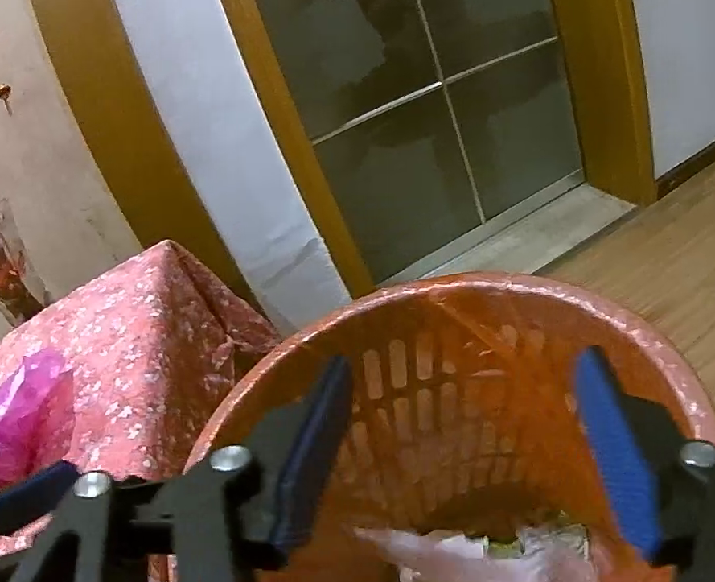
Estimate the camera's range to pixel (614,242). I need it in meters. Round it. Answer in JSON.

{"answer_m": 1.4}

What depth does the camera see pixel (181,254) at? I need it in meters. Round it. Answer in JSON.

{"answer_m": 0.6}

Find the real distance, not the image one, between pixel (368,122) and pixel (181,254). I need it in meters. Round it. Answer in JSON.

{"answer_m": 0.9}

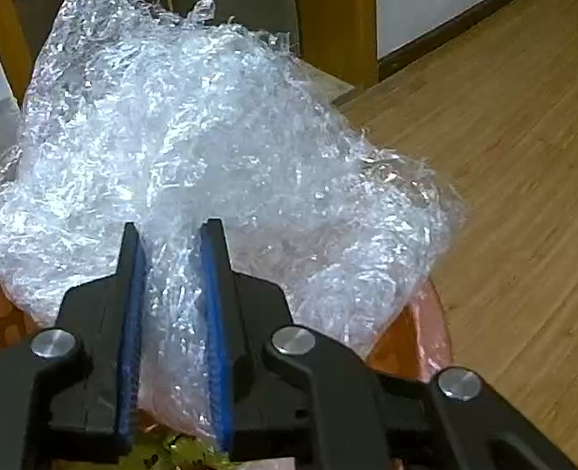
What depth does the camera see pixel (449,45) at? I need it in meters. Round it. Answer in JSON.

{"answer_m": 1.8}

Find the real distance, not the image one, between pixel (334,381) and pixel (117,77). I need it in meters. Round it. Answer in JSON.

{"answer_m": 0.1}

